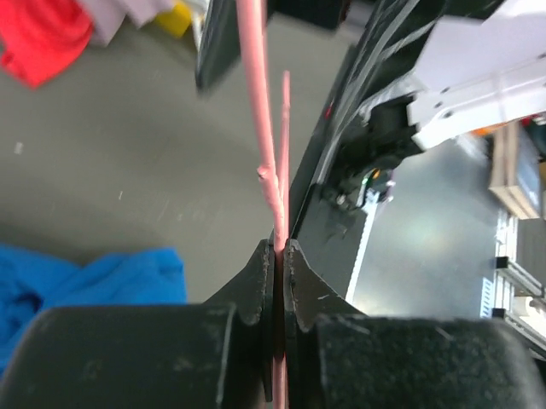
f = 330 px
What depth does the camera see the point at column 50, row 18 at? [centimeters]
35.2 cm from the camera.
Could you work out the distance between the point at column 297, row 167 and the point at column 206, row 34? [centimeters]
Best guess: 39.3 cm.
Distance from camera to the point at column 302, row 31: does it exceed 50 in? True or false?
false
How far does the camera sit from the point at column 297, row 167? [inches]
Somewhere near 20.9 in.
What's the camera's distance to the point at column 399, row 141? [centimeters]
45.2 cm, roughly.
